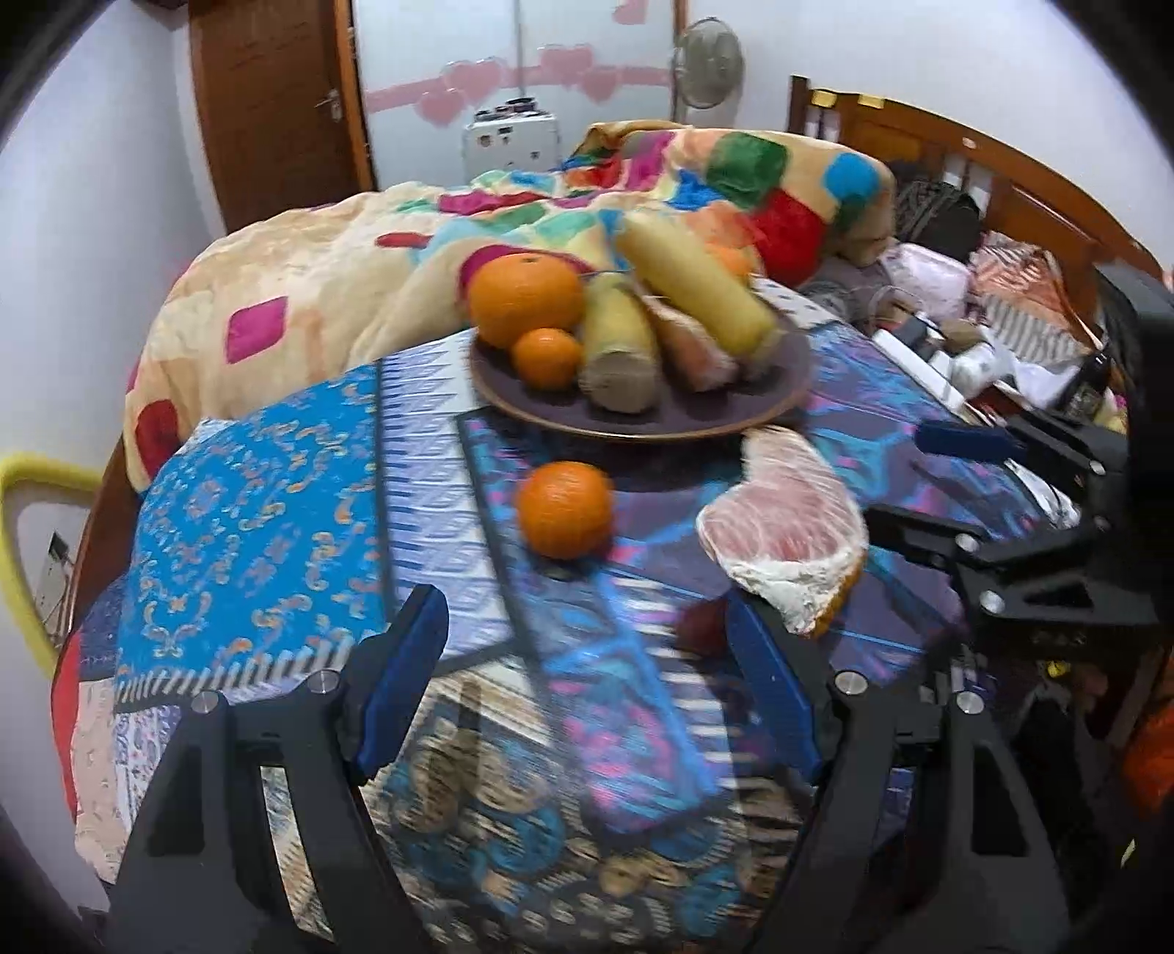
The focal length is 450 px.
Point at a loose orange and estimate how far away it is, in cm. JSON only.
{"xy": [566, 511], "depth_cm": 15.4}
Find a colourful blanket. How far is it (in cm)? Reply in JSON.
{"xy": [353, 265], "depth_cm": 45.7}
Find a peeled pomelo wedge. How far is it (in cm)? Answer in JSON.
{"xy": [782, 525], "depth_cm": 11.8}
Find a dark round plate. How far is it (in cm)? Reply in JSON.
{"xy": [771, 401], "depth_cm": 20.2}
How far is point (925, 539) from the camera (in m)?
0.125
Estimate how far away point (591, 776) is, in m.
0.112
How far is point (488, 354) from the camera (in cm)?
24.8
